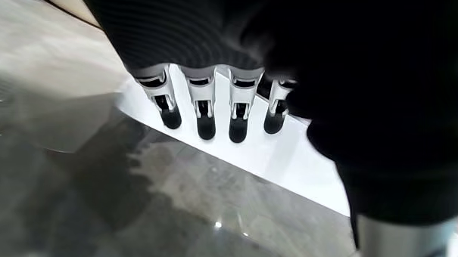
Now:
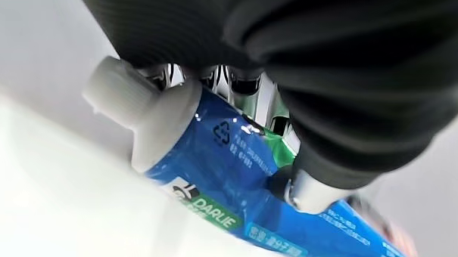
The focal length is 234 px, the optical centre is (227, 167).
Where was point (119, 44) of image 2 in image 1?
on the gripper
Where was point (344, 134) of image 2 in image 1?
on the gripper
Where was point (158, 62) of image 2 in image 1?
on the gripper
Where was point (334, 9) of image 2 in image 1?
on the gripper
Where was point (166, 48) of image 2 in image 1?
on the gripper
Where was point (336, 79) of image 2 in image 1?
on the gripper
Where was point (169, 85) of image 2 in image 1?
on the gripper
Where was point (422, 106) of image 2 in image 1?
on the gripper
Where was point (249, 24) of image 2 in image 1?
on the gripper
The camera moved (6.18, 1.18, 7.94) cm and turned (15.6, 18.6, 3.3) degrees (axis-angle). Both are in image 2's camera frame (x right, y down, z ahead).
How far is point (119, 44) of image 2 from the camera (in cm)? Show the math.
Same point in image 1: it moves with the camera, so can't triangulate
Depth ≈ 7.7 cm
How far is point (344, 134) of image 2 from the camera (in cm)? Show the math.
Same point in image 1: it moves with the camera, so can't triangulate
Depth ≈ 5.7 cm
